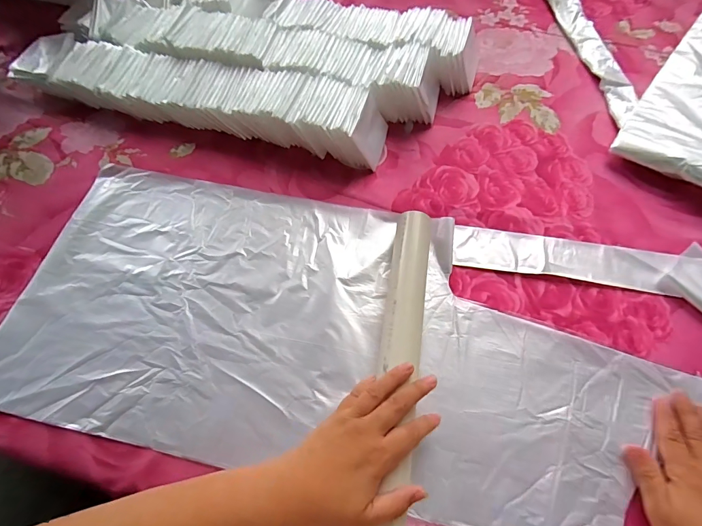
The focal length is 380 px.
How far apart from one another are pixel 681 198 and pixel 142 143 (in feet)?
2.285

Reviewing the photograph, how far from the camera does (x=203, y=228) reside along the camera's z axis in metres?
0.459

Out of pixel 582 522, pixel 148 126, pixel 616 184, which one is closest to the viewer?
pixel 582 522

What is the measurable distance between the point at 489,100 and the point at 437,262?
0.935 feet

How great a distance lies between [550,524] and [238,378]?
1.005 ft

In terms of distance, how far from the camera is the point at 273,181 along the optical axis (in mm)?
498

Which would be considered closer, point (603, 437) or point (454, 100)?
point (603, 437)

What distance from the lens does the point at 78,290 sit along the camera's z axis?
41.8 centimetres

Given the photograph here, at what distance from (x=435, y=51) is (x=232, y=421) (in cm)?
51.6

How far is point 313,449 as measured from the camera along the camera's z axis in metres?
0.293

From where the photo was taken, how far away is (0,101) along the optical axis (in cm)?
52.8

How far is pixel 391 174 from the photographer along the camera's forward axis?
0.498m

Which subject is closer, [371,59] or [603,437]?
[603,437]

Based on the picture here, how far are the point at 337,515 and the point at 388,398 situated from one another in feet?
0.309

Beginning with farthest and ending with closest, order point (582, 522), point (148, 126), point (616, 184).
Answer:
point (148, 126)
point (616, 184)
point (582, 522)

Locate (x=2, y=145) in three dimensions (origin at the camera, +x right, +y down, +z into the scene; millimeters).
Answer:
(-463, -155, 505)

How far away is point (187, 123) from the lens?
52.1cm

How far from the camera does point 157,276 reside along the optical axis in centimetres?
42.8

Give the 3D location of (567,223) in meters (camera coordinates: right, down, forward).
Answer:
(0.258, -0.046, 0.457)

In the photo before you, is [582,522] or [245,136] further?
[245,136]

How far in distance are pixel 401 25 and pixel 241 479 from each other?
59.6 cm

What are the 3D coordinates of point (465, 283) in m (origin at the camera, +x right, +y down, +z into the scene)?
(0.128, 0.024, 0.425)

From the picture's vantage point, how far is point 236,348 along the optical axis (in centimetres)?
39.2
